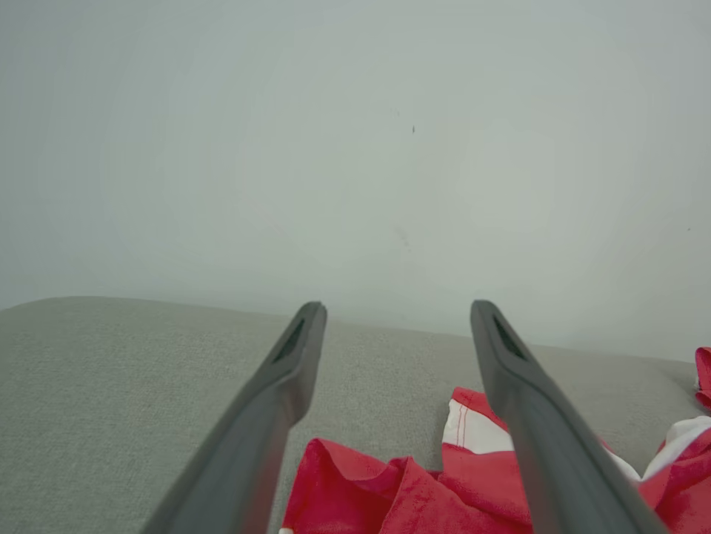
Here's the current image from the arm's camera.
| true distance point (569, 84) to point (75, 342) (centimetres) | 68.9 |
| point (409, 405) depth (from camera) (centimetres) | 32.3 |
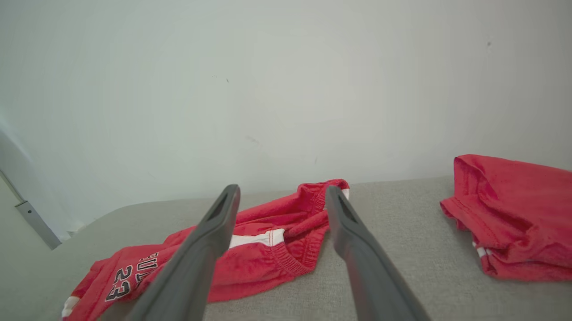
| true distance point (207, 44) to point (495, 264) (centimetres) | 63.0 |
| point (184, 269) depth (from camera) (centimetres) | 6.5 |
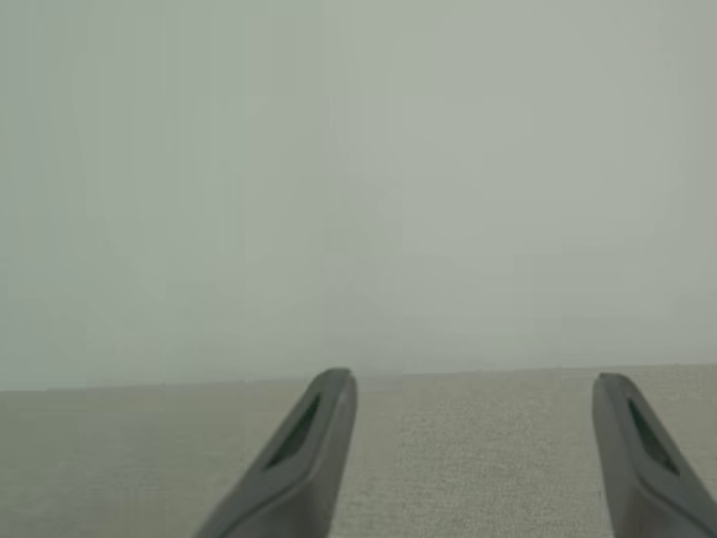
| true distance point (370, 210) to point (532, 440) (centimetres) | 34.3 |
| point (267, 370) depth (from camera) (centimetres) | 73.8 |
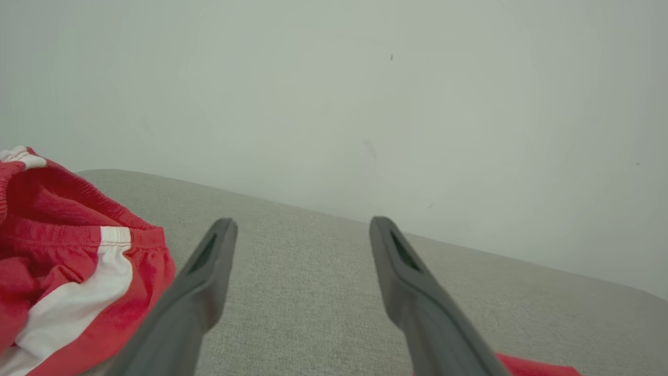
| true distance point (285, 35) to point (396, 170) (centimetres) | 32.0 |
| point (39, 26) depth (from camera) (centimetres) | 49.7 |
